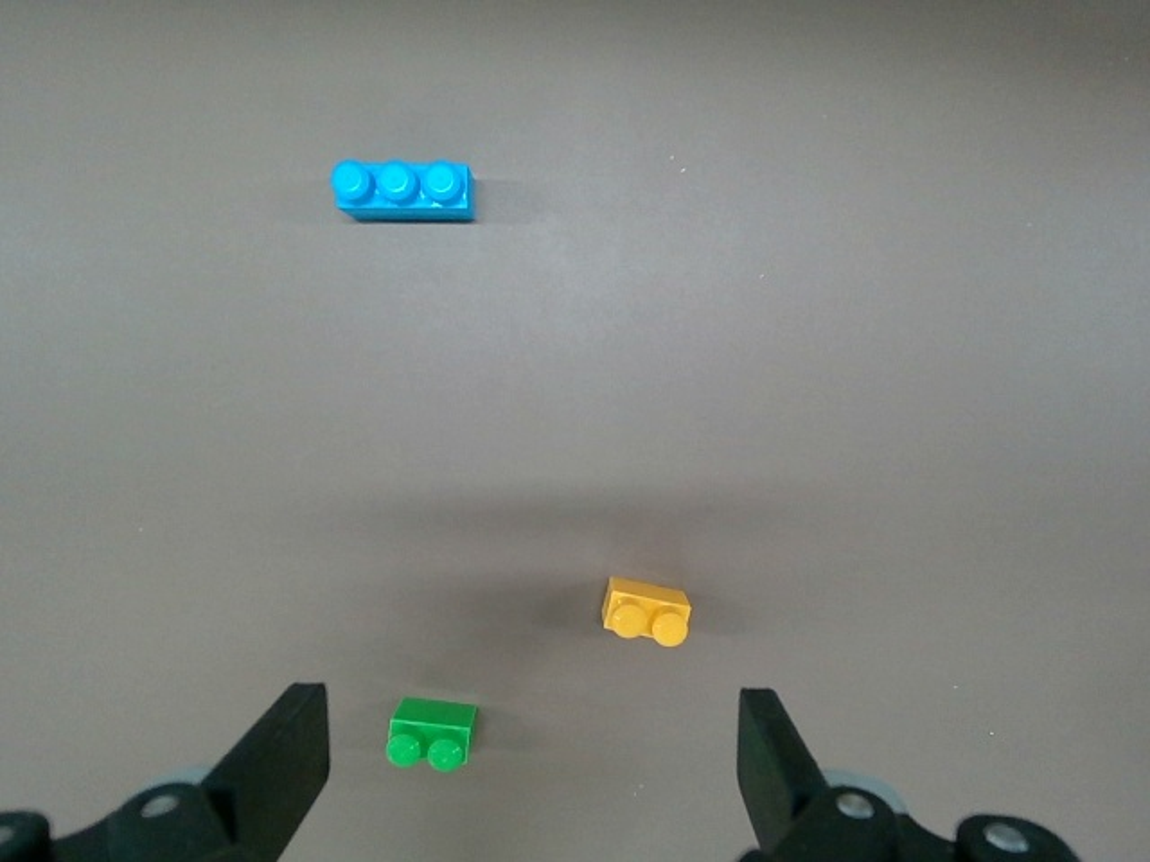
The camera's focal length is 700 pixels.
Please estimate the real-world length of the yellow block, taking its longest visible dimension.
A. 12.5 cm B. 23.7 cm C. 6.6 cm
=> C. 6.6 cm
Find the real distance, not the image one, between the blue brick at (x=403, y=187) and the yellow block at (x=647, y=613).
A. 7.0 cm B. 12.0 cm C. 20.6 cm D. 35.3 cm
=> D. 35.3 cm
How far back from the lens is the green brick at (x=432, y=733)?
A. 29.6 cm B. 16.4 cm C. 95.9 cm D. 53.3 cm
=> D. 53.3 cm
